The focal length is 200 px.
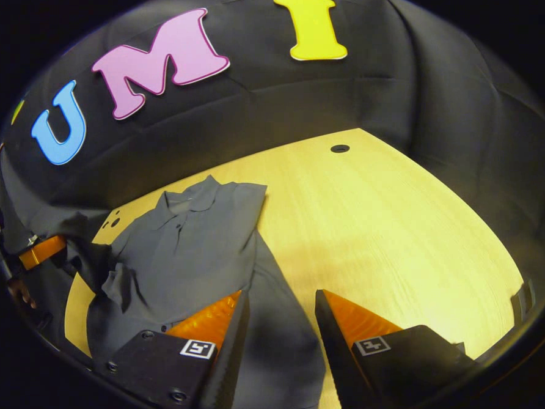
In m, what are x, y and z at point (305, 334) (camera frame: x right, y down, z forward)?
(0.036, 0.165, 0.172)

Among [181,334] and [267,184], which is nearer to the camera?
[181,334]

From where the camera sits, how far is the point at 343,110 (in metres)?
0.53

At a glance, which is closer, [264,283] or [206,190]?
[264,283]

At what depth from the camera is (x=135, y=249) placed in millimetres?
407

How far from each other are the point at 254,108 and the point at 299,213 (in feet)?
1.21

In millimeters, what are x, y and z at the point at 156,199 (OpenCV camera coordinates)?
(-410, -23, 608)

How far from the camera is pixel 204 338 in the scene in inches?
2.88

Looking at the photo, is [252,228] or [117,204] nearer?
[252,228]

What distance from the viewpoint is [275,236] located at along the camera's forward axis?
322 millimetres

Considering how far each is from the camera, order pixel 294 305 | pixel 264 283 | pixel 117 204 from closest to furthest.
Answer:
pixel 294 305, pixel 264 283, pixel 117 204

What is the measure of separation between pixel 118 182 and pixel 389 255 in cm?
82.8

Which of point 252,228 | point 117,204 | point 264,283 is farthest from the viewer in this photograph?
point 117,204

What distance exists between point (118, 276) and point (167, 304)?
0.403 feet

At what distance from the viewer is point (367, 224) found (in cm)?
27.9

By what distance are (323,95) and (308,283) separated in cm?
55.3

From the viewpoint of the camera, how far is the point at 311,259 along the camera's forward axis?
26.3 centimetres

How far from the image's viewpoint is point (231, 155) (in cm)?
61.7

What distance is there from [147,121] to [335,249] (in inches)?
23.14

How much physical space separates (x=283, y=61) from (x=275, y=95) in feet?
0.40

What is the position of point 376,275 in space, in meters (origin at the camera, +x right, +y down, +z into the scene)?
(0.132, 0.101, 0.209)

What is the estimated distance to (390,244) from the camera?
237 mm

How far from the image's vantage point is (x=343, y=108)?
0.53m
